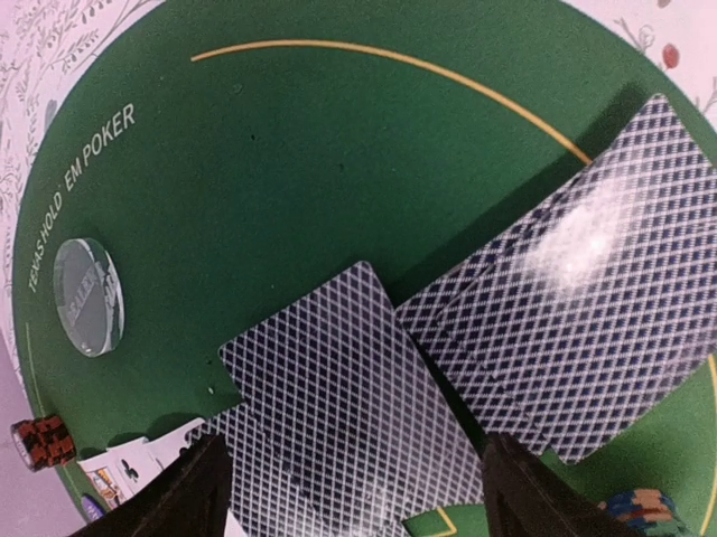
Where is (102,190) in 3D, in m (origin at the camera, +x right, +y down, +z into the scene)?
(-0.119, -0.034, 0.150)

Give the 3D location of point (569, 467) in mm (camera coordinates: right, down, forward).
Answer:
(65, 62, 93)

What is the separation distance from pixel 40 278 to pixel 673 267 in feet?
1.001

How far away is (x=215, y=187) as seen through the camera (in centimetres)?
12.4

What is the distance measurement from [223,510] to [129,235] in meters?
0.117

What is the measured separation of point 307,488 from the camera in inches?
4.67

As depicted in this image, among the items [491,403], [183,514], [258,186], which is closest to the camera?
[183,514]

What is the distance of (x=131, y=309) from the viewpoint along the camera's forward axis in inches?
5.92

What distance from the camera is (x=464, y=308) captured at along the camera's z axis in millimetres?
94

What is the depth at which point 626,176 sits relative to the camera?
74 mm

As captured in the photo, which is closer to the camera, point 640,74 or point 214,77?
point 640,74

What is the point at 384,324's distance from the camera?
10.3 centimetres

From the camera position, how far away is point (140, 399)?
159 mm

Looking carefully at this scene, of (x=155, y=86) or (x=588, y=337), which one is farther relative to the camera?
(x=155, y=86)

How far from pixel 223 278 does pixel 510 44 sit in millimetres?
116

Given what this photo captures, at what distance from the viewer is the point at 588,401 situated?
0.274 feet

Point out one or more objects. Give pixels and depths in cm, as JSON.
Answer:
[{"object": "green mat", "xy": [279, 145], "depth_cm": 11.3}]

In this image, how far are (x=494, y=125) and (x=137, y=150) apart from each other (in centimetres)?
13.7
